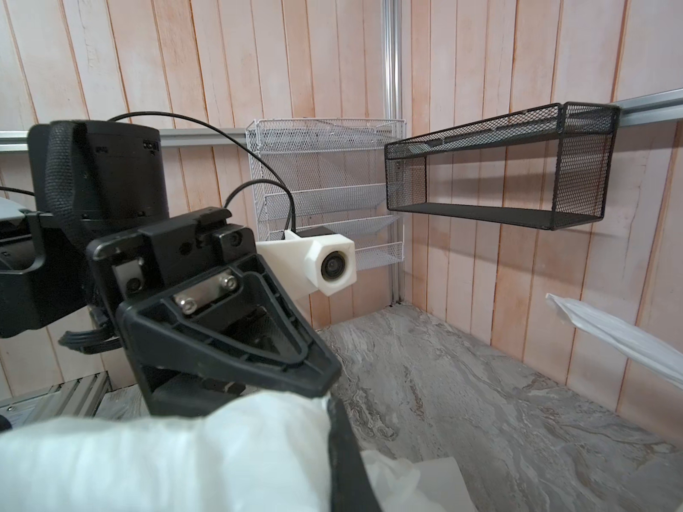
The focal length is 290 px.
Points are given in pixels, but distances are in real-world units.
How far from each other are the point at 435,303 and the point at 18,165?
88.0 cm

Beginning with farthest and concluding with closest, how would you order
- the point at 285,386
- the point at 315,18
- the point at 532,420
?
the point at 315,18 > the point at 532,420 > the point at 285,386

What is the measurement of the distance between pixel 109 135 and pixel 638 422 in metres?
0.67

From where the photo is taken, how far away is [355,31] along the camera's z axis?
687 mm

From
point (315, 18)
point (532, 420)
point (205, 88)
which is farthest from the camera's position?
point (315, 18)

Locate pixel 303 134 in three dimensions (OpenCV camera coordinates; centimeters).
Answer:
(-8.0, -23.2, 58.0)

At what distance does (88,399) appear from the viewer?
502mm

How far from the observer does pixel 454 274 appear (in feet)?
2.23

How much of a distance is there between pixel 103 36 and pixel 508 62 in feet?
2.36

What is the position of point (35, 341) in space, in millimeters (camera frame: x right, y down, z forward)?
(-589, 155, 523)

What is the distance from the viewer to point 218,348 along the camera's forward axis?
106 millimetres

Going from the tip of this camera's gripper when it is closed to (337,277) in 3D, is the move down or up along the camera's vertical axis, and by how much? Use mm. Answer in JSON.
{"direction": "up", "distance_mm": 38}

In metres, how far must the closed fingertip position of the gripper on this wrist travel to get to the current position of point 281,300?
0.05

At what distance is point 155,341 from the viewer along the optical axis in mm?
106

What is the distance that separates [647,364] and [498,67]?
491 millimetres

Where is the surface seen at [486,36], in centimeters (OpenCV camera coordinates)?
(26.4, -37.5, 53.3)

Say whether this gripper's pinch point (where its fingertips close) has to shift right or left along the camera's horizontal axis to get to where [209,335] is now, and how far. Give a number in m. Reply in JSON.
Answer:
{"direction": "left", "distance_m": 0.046}

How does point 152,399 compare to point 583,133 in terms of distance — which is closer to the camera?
point 152,399

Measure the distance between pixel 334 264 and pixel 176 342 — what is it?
8.6cm

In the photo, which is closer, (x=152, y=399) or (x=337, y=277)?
(x=152, y=399)

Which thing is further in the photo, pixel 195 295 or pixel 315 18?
pixel 315 18

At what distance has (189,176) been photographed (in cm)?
58.1

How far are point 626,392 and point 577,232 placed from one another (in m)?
0.23

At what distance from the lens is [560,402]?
43.9cm

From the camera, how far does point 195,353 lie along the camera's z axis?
102 mm

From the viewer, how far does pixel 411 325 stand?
68.2 centimetres

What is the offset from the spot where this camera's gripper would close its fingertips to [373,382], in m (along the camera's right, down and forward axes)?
(0.057, 0.157, 0.412)
